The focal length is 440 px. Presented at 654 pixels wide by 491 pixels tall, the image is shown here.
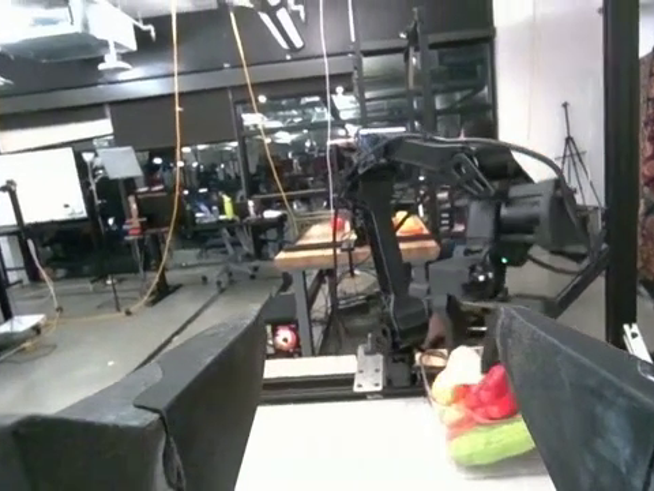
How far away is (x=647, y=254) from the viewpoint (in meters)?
3.055

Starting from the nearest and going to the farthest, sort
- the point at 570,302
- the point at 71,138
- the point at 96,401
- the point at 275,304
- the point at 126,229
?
the point at 96,401 < the point at 570,302 < the point at 275,304 < the point at 126,229 < the point at 71,138

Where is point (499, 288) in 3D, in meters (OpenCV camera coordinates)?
(0.210, 0.052, 0.529)

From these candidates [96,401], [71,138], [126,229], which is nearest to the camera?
[96,401]

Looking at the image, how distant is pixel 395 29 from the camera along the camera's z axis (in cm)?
454.6

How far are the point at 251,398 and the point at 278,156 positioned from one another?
185.82 inches

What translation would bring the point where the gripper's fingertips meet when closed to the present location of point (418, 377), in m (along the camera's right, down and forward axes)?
(0.149, 0.212, 0.661)

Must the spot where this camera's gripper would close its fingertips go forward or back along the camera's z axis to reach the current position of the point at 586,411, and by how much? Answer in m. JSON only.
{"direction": "back", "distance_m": 0.038}

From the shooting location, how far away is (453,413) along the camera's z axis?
578mm

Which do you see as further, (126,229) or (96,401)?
(126,229)

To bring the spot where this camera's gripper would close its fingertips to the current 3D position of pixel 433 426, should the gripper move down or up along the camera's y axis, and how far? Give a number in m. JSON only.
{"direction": "down", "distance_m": 0.260}

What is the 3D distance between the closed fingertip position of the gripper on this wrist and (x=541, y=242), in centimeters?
43.7

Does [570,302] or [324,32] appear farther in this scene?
[324,32]

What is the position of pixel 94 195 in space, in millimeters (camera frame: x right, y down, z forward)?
(-2282, -487, 4401)

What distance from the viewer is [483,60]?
4.902 m

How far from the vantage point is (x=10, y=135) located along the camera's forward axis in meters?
4.682

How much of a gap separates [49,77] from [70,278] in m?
2.072

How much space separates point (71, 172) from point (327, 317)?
332.3 cm

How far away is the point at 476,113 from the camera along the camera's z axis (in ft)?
16.420

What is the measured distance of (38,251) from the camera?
4641 mm

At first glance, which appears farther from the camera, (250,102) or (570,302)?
(250,102)

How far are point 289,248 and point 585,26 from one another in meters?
4.422

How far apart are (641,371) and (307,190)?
458.8 centimetres

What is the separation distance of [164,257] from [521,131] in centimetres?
402.6

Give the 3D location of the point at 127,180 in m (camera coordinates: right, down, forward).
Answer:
(-1.966, -0.637, 4.412)

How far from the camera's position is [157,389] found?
65 millimetres

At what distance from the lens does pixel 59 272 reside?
4669 millimetres
